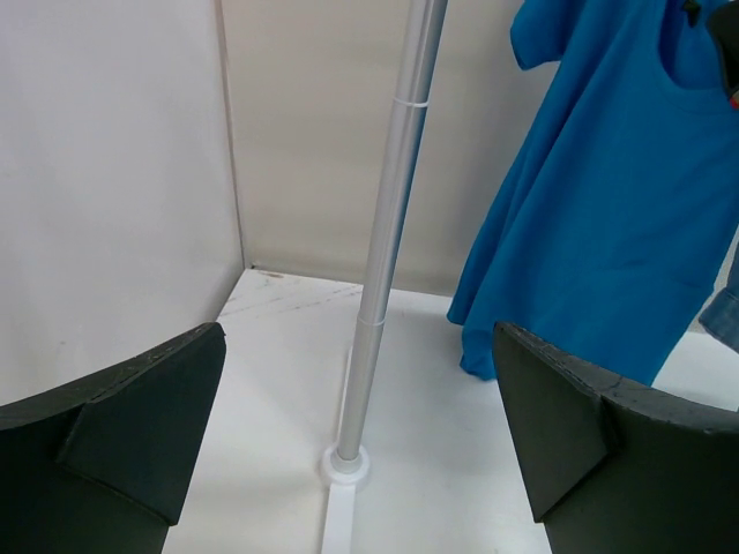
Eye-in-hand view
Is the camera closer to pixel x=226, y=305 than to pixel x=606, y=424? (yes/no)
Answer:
no
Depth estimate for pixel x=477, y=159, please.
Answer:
approximately 675 millimeters
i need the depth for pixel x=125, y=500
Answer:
approximately 92 millimeters
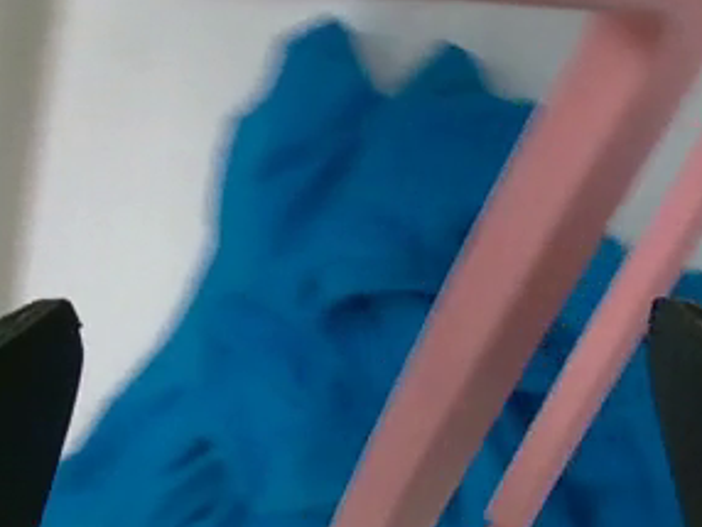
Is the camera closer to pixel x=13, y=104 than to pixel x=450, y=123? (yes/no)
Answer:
no
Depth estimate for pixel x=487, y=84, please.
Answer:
approximately 382 millimeters
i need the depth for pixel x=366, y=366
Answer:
approximately 359 millimeters
